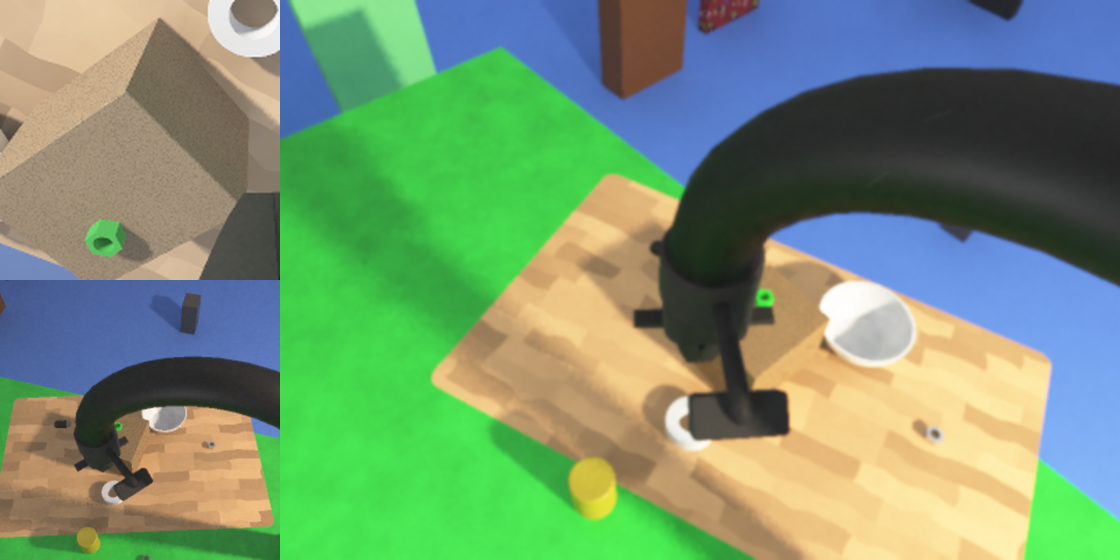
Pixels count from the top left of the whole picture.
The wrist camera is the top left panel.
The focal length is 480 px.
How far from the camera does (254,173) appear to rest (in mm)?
390

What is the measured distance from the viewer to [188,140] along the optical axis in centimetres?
27.4

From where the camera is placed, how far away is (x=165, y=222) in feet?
0.989

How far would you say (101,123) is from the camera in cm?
26.6

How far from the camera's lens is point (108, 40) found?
1.128 feet

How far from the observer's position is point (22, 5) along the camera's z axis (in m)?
0.342
